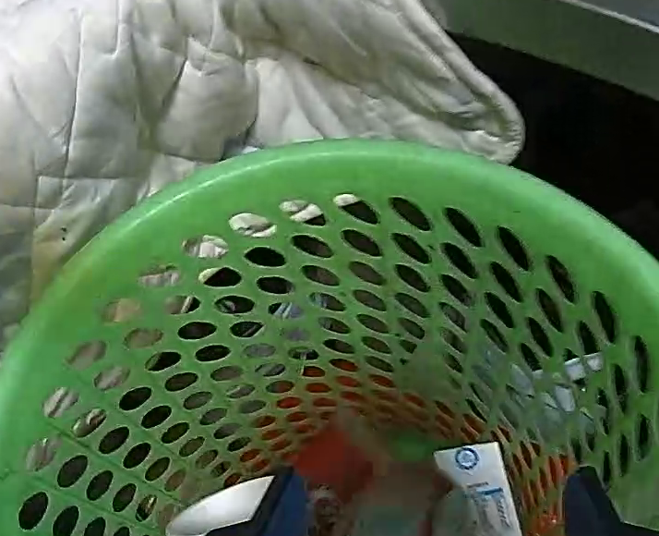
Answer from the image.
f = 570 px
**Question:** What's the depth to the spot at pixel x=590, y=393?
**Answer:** ~218 mm

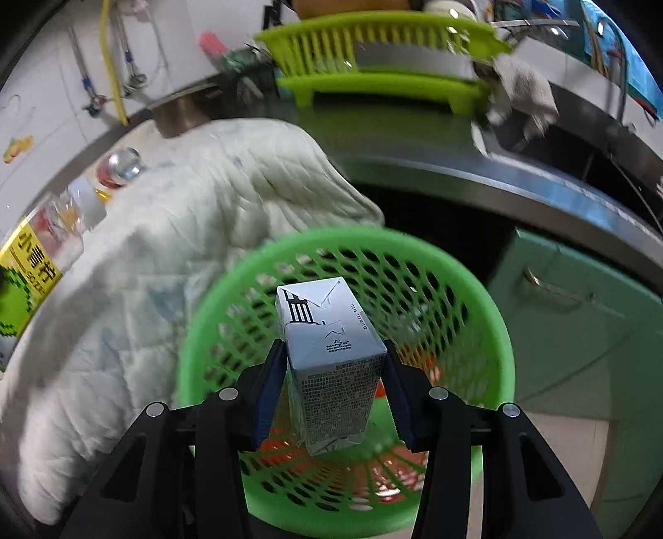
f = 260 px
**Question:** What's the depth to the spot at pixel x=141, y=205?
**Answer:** ~230 mm

